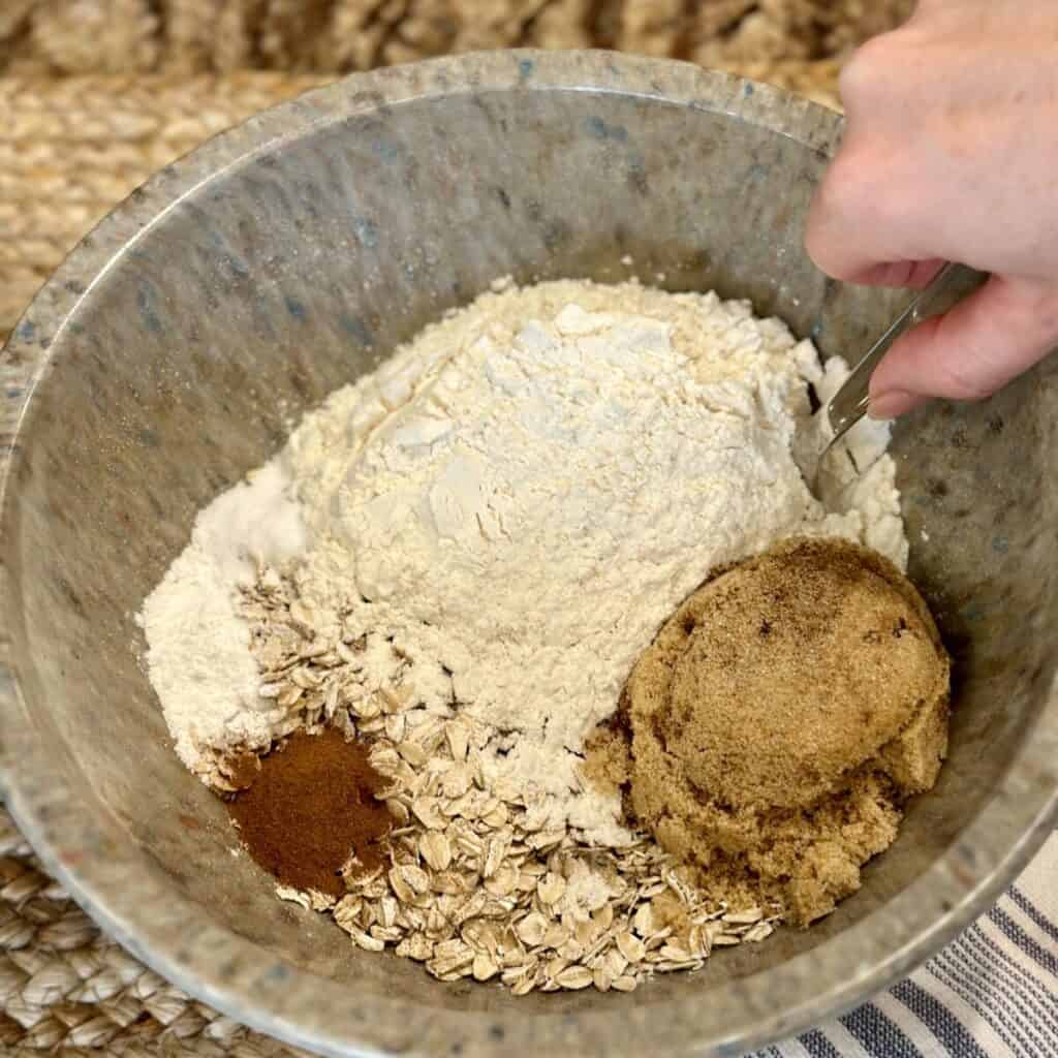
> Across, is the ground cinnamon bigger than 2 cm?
yes
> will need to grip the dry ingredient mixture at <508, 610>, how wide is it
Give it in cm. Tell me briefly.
roughly 16.0 cm
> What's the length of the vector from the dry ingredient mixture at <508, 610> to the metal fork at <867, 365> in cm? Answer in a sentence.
It comes to 9.8 cm.
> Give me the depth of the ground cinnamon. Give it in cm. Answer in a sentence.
It's roughly 40.8 cm from the lens.
